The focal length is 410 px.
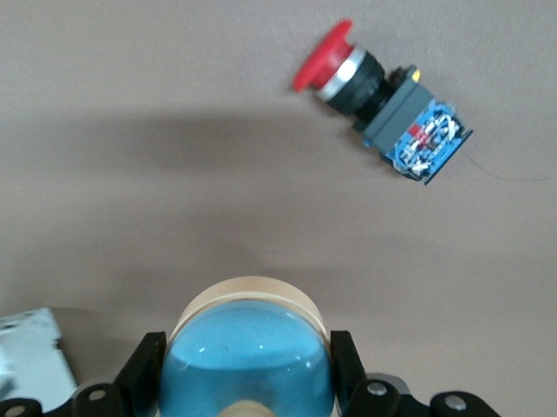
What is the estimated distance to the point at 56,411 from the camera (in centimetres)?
11.3

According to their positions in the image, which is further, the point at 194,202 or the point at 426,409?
the point at 194,202

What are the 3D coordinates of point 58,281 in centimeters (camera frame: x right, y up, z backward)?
(-12.8, -4.2, -23.4)

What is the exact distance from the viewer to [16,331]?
21.3 centimetres

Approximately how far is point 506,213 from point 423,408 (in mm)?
145

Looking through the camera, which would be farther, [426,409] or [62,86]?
[62,86]

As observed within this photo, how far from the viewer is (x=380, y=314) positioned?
0.24 meters

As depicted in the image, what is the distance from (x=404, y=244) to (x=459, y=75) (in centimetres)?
9.2

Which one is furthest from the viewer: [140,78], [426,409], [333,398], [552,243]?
[552,243]

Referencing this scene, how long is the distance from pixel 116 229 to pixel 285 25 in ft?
0.46

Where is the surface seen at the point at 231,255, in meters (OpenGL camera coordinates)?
(-0.026, -0.026, -0.228)

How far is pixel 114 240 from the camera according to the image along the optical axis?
227 millimetres

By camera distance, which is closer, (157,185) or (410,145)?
(410,145)

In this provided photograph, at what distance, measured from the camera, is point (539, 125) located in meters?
0.21

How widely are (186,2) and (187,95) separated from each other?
0.04 m

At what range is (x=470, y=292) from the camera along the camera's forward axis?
0.761 ft

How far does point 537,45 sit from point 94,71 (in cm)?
21.9

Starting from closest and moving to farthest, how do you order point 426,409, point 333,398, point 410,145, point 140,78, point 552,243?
point 426,409 → point 333,398 → point 410,145 → point 140,78 → point 552,243

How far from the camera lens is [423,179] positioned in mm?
189

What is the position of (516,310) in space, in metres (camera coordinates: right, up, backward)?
(0.136, -0.058, -0.234)

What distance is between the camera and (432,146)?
0.18 meters

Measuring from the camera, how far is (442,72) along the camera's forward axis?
0.20 metres

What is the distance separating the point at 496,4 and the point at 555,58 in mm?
40
